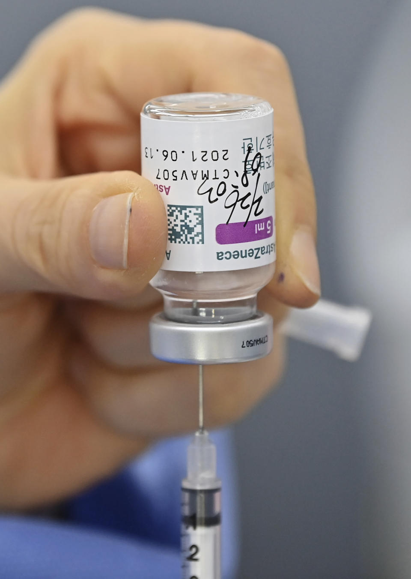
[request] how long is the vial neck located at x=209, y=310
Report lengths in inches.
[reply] 0.6 inches
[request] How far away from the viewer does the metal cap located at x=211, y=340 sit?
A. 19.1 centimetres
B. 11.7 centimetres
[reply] A. 19.1 centimetres
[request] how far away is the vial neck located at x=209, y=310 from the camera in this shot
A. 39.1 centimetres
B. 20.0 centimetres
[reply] B. 20.0 centimetres
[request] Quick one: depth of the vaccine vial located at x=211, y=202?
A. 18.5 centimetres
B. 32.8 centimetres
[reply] A. 18.5 centimetres
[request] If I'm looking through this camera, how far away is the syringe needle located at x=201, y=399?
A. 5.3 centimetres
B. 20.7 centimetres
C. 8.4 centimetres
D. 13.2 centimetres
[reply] B. 20.7 centimetres
